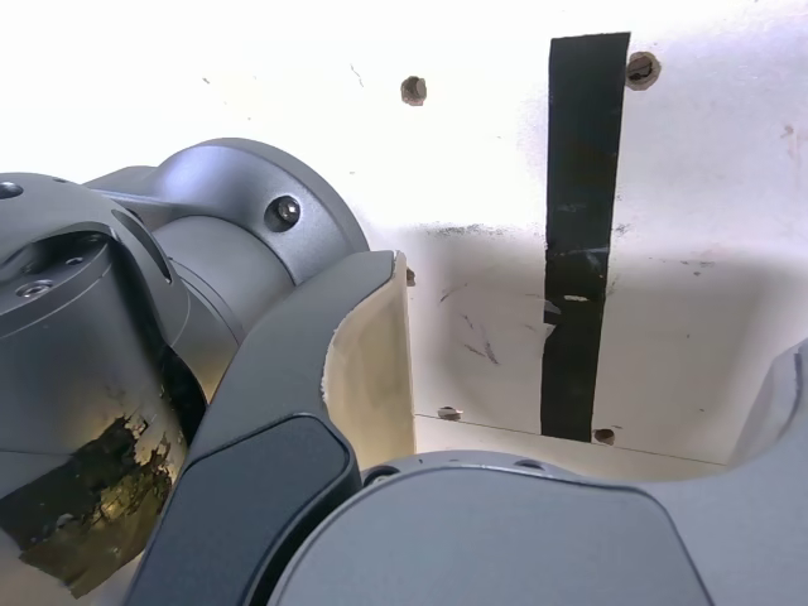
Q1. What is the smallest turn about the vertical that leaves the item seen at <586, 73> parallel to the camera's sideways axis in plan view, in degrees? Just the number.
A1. 83

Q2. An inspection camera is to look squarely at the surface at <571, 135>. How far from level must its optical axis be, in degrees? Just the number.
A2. 90

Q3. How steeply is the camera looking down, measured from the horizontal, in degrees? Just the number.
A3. 53

